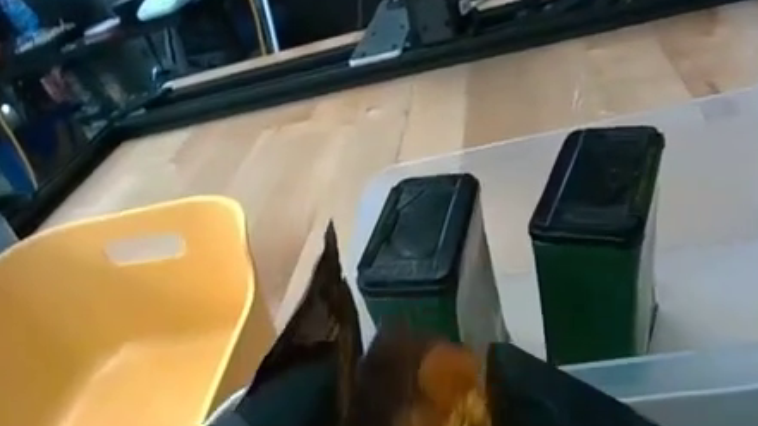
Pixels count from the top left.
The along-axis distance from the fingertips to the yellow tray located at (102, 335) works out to 17.4 centimetres.
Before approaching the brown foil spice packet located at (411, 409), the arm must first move 0.4 centimetres to the right and 1.1 centimetres down.
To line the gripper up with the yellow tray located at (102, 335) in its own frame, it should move 14.3 centimetres to the left and 8.0 centimetres down.
